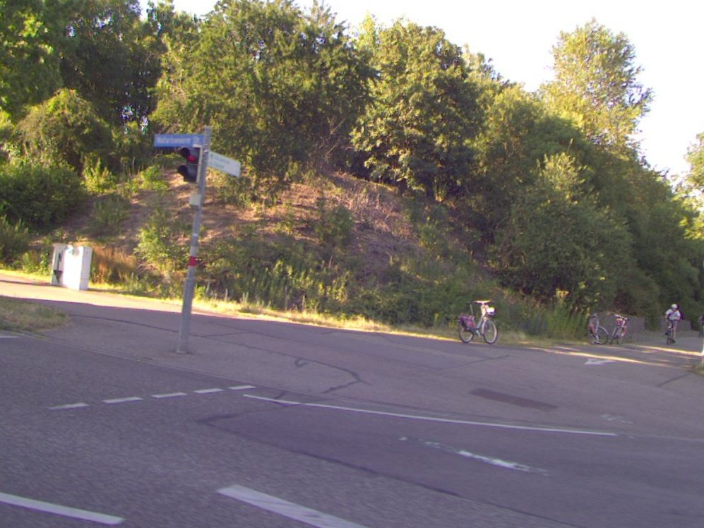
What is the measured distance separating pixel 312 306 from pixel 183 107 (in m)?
8.64

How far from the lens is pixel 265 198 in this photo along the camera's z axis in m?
27.2

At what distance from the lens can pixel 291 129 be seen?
25.1 metres

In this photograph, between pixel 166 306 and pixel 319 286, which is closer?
pixel 166 306

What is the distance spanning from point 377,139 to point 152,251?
16876mm

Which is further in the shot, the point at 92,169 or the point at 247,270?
the point at 92,169

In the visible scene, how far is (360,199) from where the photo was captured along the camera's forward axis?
31.4m

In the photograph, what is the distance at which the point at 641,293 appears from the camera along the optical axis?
4937 cm

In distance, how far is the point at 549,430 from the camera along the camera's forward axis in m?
9.15

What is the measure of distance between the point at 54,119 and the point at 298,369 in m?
21.8

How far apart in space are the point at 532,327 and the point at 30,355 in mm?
18765

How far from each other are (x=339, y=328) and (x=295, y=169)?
12.2 metres

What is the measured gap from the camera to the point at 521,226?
2928 centimetres

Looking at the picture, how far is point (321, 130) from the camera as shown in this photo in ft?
82.2

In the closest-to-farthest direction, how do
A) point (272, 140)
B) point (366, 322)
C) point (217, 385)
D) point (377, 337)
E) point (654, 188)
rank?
point (217, 385) < point (377, 337) < point (366, 322) < point (272, 140) < point (654, 188)

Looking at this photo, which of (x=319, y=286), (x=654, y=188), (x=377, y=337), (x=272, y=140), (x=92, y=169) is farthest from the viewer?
(x=654, y=188)

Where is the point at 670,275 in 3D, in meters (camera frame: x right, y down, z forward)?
(28.40, 1.00, 63.57)

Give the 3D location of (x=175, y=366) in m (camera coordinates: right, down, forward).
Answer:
(-2.56, 1.43, 9.94)

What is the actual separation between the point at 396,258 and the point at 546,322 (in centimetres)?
629

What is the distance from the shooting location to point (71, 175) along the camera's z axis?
26313 mm

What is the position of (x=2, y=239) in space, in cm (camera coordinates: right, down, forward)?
(-1149, -77, 2244)

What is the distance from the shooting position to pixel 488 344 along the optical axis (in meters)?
18.8

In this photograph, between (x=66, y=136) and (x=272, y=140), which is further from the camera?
(x=66, y=136)
